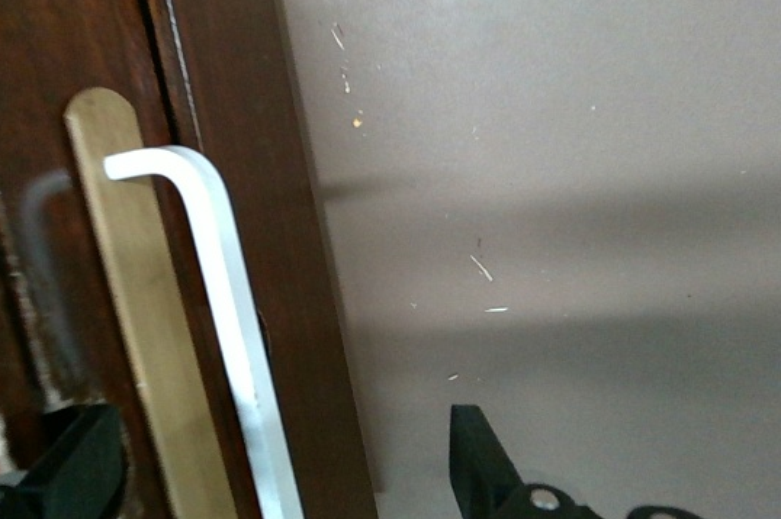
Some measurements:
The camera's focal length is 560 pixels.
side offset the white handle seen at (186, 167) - 3 centimeters left.
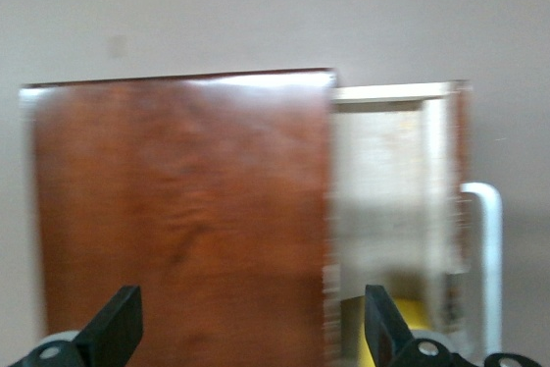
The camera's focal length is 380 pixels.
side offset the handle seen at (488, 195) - 18 centimeters right.
